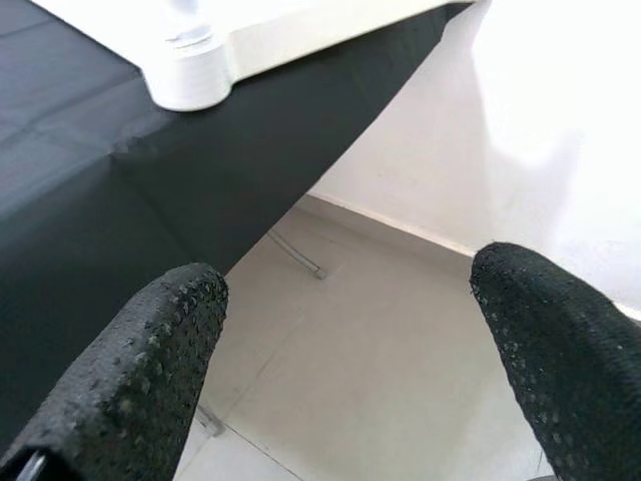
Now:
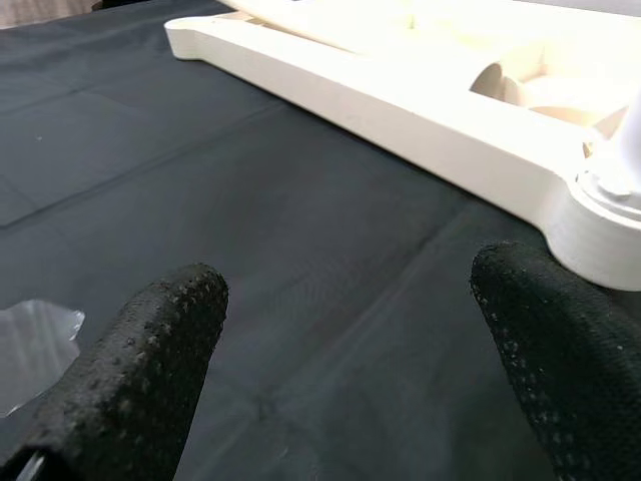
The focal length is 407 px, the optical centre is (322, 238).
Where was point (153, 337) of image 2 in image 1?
on the gripper
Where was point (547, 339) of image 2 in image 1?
on the gripper
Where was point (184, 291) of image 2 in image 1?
on the gripper
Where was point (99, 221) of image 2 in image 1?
out of view
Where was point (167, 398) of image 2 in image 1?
on the gripper
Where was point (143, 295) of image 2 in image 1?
on the gripper
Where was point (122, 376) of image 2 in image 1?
on the gripper
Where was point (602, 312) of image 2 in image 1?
on the gripper
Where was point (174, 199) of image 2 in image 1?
out of view
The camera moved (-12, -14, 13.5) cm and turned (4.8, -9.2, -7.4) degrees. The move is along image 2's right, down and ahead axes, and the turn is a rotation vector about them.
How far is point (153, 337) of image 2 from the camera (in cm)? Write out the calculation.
Same point in image 1: it moves with the camera, so can't triangulate
Estimated depth ≈ 6.5 cm
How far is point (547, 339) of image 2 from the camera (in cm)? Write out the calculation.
Same point in image 1: it moves with the camera, so can't triangulate
Estimated depth ≈ 7.2 cm
